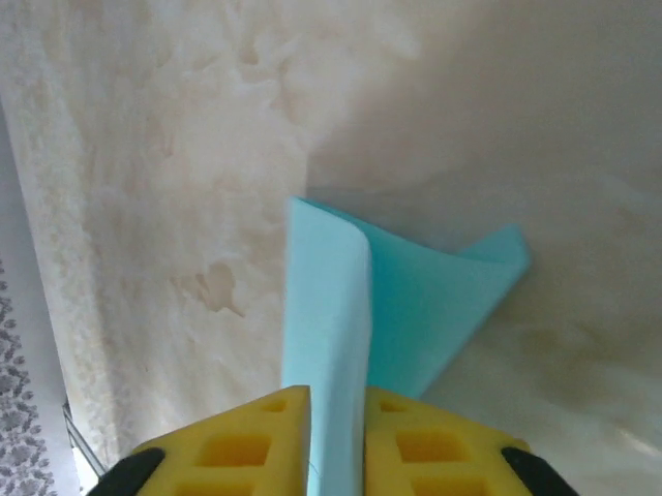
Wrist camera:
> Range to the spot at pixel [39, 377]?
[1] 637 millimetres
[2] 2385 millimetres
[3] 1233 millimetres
[1]
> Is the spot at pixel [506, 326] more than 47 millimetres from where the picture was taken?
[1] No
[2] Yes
[2]
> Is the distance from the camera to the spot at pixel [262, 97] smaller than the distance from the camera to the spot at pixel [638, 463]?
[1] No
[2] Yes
[1]
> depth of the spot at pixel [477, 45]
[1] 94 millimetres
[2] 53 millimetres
[1]
